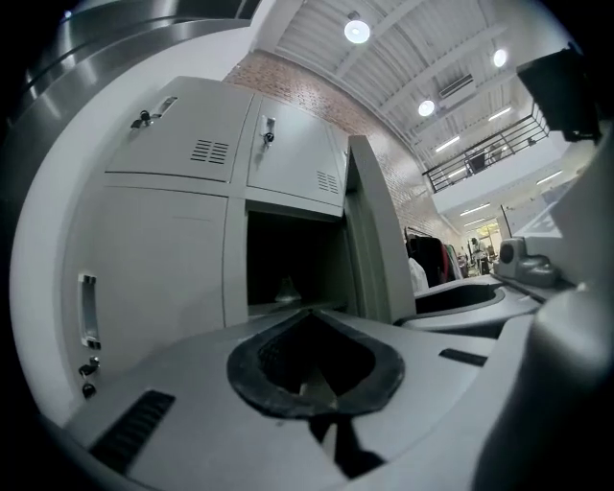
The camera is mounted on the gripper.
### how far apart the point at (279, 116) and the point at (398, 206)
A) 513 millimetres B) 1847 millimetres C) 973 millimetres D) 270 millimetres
B

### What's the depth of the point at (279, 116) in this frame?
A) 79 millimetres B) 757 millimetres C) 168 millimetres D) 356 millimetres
D

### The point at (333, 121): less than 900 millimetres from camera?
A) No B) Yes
A

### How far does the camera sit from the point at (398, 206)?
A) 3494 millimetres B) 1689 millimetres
B

